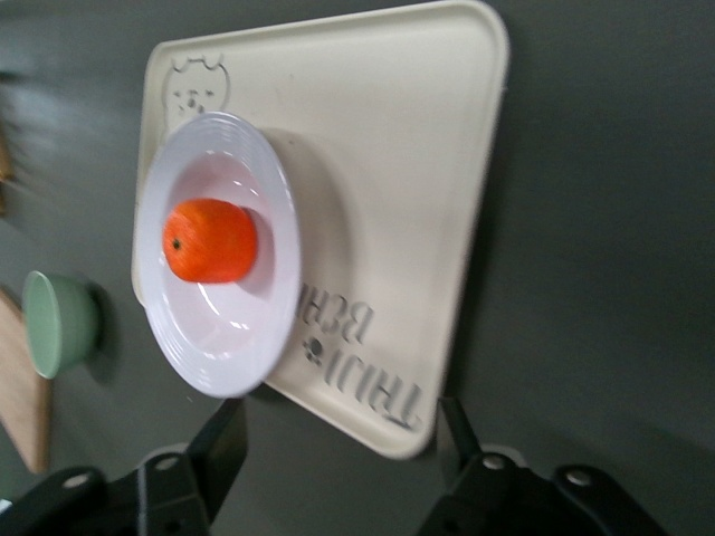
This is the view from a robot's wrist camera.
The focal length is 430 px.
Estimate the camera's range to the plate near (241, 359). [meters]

about 0.336 m

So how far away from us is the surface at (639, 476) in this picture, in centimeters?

about 19.7 cm

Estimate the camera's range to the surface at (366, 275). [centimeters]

about 28.5 cm

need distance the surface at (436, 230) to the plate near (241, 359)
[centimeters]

about 18.5 cm

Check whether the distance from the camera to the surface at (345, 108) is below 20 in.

yep

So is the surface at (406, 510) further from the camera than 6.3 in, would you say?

yep

